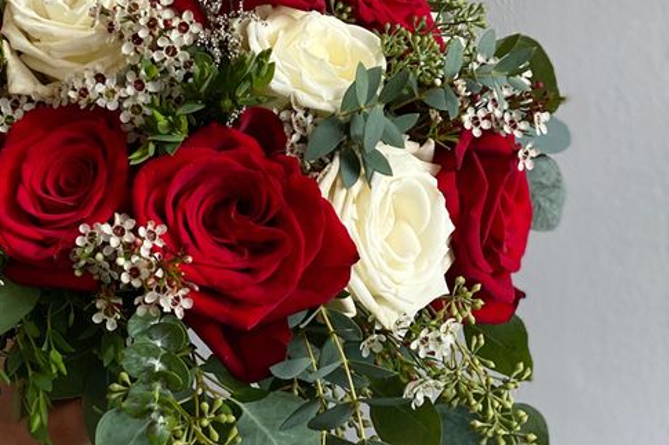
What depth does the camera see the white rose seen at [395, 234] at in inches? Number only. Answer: 26.3
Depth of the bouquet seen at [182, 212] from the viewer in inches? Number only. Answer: 25.4
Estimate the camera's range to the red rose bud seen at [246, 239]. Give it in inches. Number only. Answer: 25.4
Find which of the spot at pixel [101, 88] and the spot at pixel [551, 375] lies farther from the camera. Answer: spot at pixel [551, 375]
